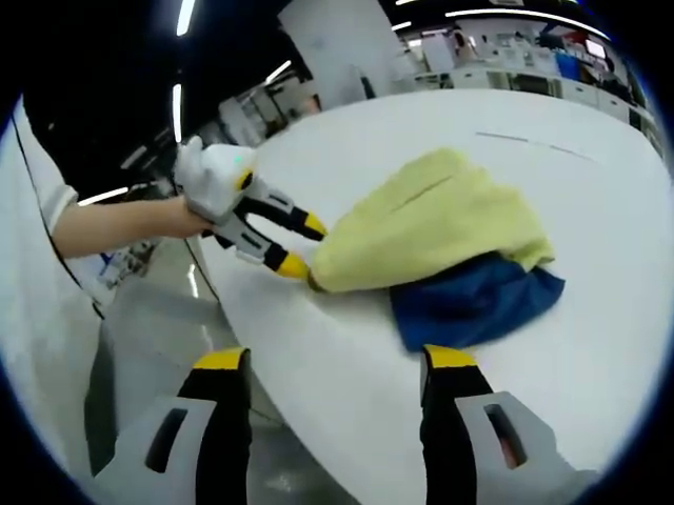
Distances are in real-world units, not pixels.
point-to-point distance point 442,83–point 199,160: 3279 millimeters.
depth order point 490,304 vs point 335,332 - farther: Point 335,332.
point 239,157 distance to camera: 183 millimeters.
